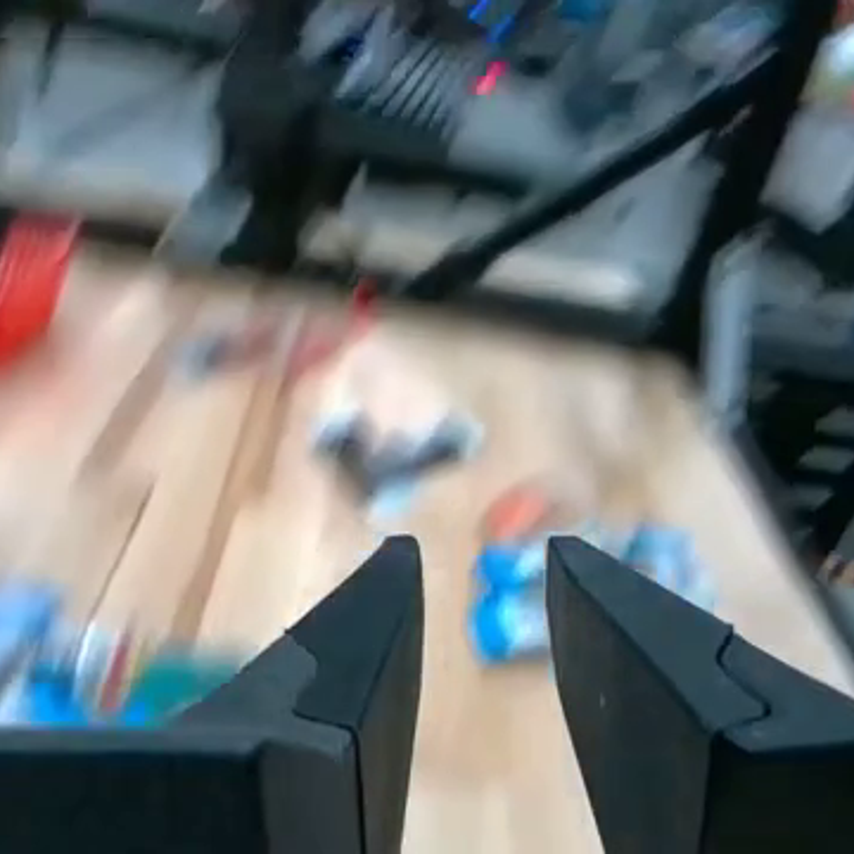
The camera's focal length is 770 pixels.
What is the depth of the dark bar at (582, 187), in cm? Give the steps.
Physical size ~ 30.9 cm
Edge pixels: (416, 296), (772, 65)
Size in pixels = sqrt((772 - 416)**2 + (296 - 65)**2) = 424 px
Distance = focal length * physical size / size in pixels = 770 * 30.9 / 424 = 56.1 cm
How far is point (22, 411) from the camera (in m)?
0.43
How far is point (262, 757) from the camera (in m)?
0.04
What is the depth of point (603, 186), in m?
0.59
